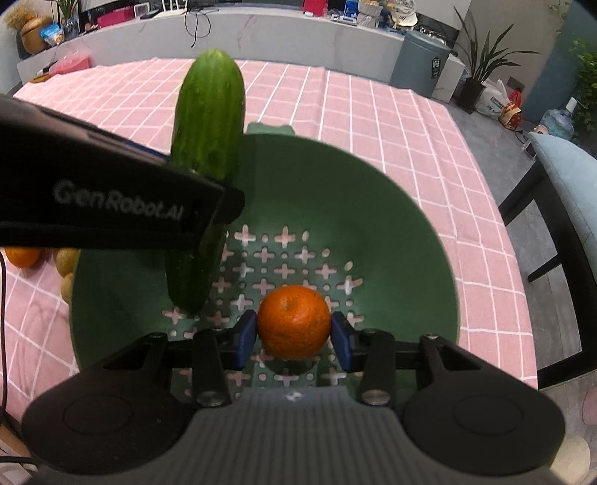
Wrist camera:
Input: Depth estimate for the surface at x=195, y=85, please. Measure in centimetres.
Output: About 10.0 cm from the camera.
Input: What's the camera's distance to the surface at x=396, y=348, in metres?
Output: I'd estimate 0.089 m.
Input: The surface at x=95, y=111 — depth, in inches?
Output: About 12.2 in.
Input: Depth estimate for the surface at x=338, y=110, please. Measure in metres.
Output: Roughly 0.350 m from the viewpoint.
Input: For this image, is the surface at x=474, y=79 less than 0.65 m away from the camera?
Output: No.
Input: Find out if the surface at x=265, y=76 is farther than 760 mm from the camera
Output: No.
